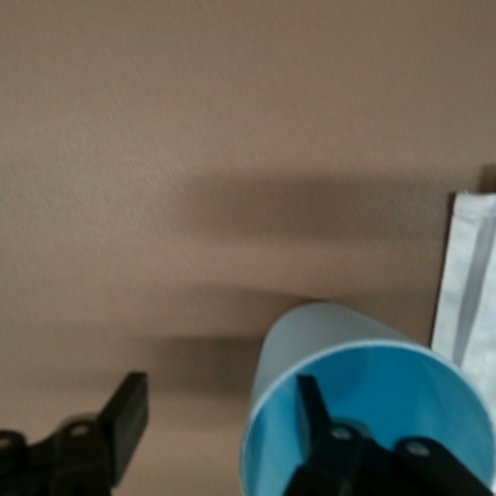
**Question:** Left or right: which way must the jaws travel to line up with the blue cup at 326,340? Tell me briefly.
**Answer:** Should be right.

